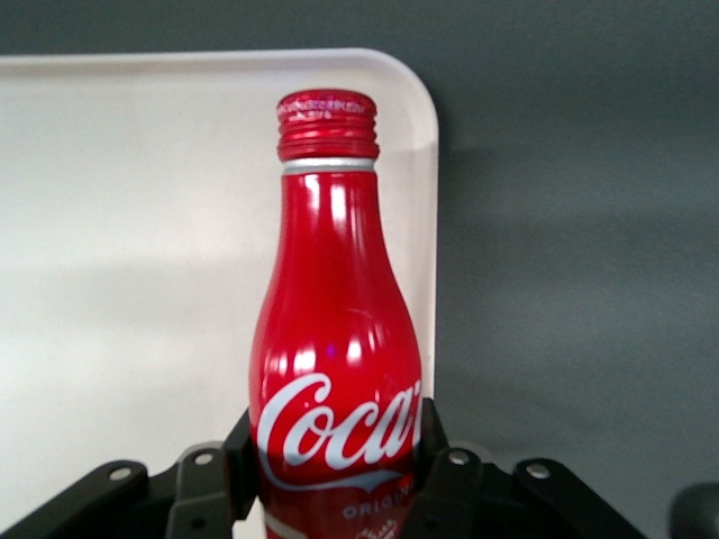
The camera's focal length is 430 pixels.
Q1. Depth to the surface at (624,368), please. Tell me briefly.
A1. The depth is 8.1 inches.

Q2. What is the direct line distance between the surface at (613,312) and the bottle at (335,371)? Tell me briefly.
A2. My estimate is 6.3 inches.

Q3. So how far away from us is the bottle at (335,371) in this picture? Tell me briefly.
A3. Looks like 4.0 inches.

Q4. how far away is the surface at (309,468) from the camera in this shot
Tell me briefly.
A4. Approximately 4.1 inches.

Q5. closest to cam between the surface at (67,190) and the surface at (183,499)? Tell me briefly.
A5. The surface at (183,499) is in front.

Q6. Find the real distance, not the image one, between the surface at (498,348) and the surface at (198,207). Tell me briefly.
A6. My estimate is 6.2 inches.

